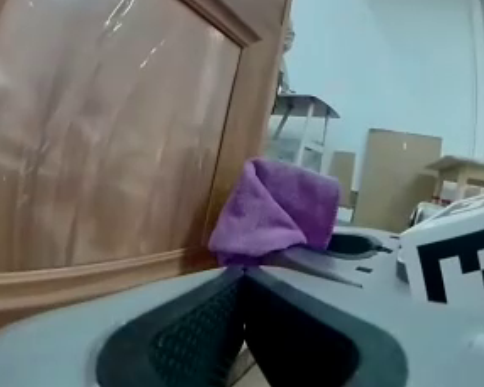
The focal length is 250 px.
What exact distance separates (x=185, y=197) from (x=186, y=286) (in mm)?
105

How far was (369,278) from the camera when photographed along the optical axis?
0.452 feet

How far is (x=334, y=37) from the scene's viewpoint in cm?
212.4

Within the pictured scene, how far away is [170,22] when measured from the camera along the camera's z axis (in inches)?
5.48

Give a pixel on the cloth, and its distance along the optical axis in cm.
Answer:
(277, 212), 19.2 cm

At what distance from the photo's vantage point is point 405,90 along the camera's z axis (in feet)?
6.102

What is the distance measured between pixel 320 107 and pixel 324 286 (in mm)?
1917

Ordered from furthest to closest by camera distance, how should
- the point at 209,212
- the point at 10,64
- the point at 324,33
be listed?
the point at 324,33 > the point at 209,212 > the point at 10,64

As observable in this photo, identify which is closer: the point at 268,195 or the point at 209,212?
the point at 268,195

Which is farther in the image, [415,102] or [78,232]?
[415,102]

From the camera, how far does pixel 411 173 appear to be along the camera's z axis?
1.849 metres

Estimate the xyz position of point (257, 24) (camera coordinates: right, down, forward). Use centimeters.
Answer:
(1.5, -15.6, 20.3)

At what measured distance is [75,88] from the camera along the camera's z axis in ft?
0.356

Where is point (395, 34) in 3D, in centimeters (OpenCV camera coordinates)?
(143.2, -141.2, 184.5)

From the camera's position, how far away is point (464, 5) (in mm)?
1479

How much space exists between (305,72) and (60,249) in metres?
2.590

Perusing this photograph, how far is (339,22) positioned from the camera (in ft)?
6.849

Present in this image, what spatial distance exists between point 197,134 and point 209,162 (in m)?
0.028
